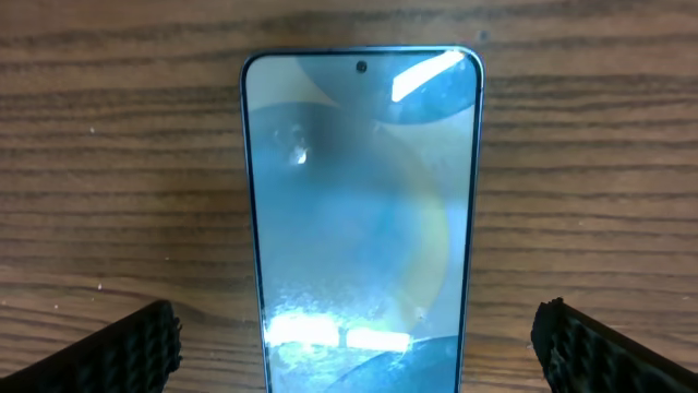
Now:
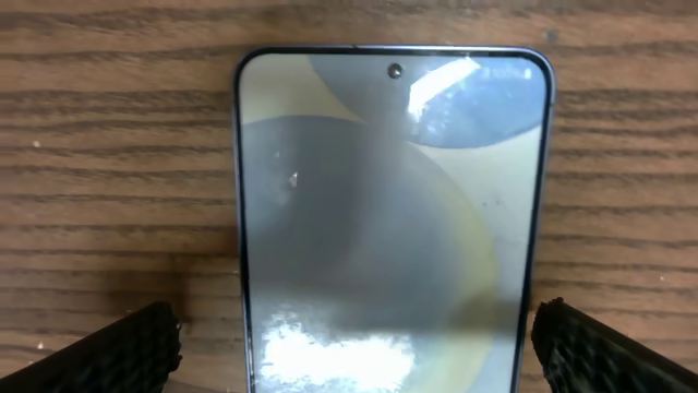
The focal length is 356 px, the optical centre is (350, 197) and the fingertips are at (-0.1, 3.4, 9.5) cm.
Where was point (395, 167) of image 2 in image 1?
[365, 140]
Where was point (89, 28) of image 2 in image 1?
[129, 40]
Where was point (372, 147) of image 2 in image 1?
[347, 126]
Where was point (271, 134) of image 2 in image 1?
[271, 118]
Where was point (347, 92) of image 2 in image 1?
[326, 84]
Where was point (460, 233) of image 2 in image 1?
[416, 190]
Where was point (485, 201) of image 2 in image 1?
[435, 165]
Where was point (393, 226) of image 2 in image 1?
[367, 189]
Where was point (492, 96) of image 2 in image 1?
[436, 85]
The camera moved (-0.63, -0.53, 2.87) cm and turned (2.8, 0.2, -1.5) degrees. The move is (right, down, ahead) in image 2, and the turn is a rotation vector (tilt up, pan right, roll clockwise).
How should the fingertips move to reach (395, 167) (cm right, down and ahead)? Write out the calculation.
Match in image 1: (365, 140)
Lens distortion: small
Without the rotation = (365, 140) rotated by (-2.8, -0.2, 1.5) degrees = (365, 158)
Disparity in x = 365 - 395 = -30 px
Pixels from centre = 365 - 350 = 15 px
Depth = (focal length * move right - pixels from centre * move ahead) / disparity = (356 * (-0.63) - 15 * 2.87) / (-30) = (-224.28 - 43.05) / (-30) = -267.33 / (-30) = 8.9 cm
Right of the camera = (x - centre x) * depth / focal length = (395 - 350) * 8.9 / 356 = 1.1 cm
Down from the camera = (y - centre y) * depth / focal length = (167 - 197) * 8.9 / 356 = -0.8 cm
From the fingertips = (right, down, depth) - fingertips = (1.1, -0.8, 8.9) - (-0.1, 3.4, 9.5) = (1.2, -4.2, -0.6) cm
Between the fingers? no
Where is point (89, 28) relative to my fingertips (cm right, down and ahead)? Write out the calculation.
Match in image 1: (129, 40)
Lens distortion: small
Without the rotation = (129, 40) rotated by (-2.8, -0.2, 1.5) degrees = (136, 54)
Disparity in x = 136 - 89 = 47 px
Pixels from centre = 136 - 350 = -214 px
Depth = (focal length * move right - pixels from centre * move ahead) / disparity = (356 * (-0.63) - (-214) * 2.87) / 47 = (-224.28 - (-614.18)) / 47 = 389.9 / 47 = 8.3 cm
Right of the camera = (x - centre x) * depth / focal length = (89 - 350) * 8.3 / 356 = -6.1 cm
Down from the camera = (y - centre y) * depth / focal length = (28 - 197) * 8.3 / 356 = -3.9 cm
From the fingertips = (right, down, depth) - fingertips = (-6.1, -3.9, 8.3) - (-0.1, 3.4, 9.5) = (-6.0, -7.3, -1.2) cm
Between the fingers? no
